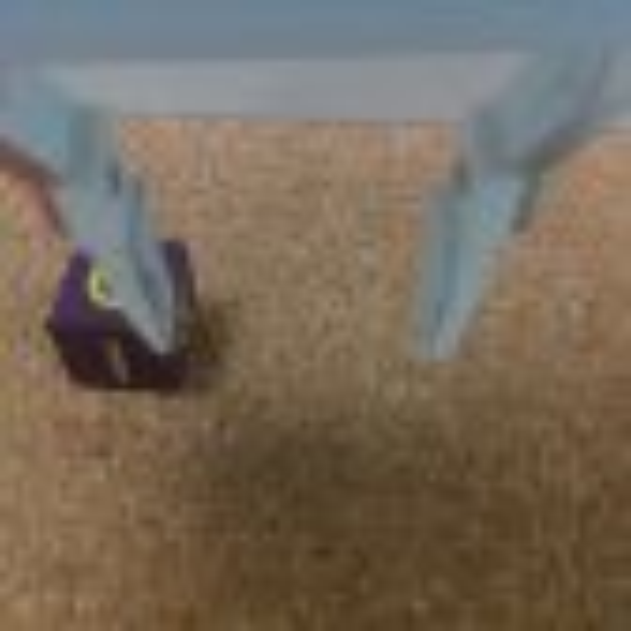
Operator: Where along the depth axis is the spot at 48,469, counting from the camera in cm? No need to be exact. Just the number.
Robot: 23
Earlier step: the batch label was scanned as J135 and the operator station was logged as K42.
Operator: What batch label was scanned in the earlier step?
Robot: Batch label J135
Operator: How far is the purple block at 116,326 from me, looking through this camera in cm? No need to be exact. Just the number.
Robot: 22
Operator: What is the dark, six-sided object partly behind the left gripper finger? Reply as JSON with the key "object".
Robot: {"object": "cube"}
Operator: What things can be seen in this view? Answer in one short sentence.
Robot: Two pale gripper fingers and a purple block with yellow markings are in view over a speckled brown surface.
Operator: Compute the depth of the spot at 522,461 in camera coordinates. Report lengths in cm. No need to be exact. Just the number.
Robot: 24
Operator: Can you tell how far the spot at 199,214 is from the camera in cm? No need to be exact. Just the number.
Robot: 30
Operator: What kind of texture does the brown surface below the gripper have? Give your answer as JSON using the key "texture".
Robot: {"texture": "speckled"}
